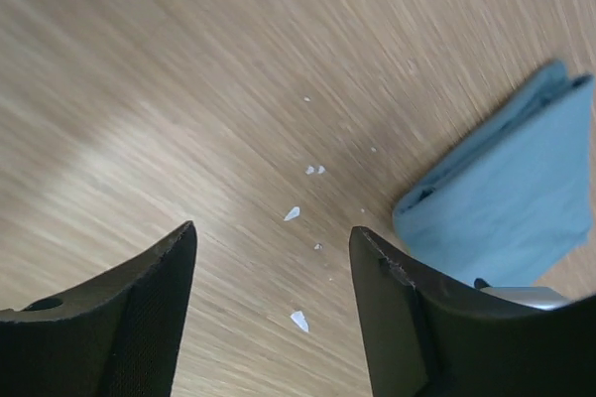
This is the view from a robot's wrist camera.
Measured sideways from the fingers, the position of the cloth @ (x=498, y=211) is 8.8 in to the right.
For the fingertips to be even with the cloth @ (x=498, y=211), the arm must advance 5.9 in.
